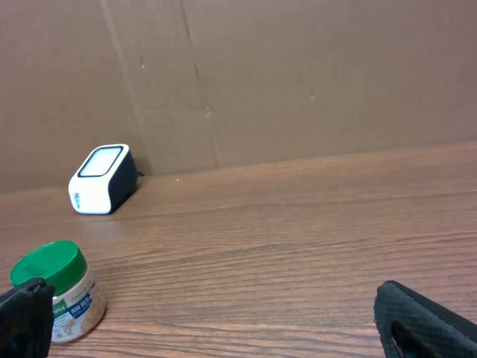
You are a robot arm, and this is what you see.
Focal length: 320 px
After a horizontal flip of this frame, like a selfie preview, where would the jar appear: right or left?
1: right 2: left

1

If you faced the camera, which of your ears, left or right, would be farther from the jar?
1: left 2: right

1

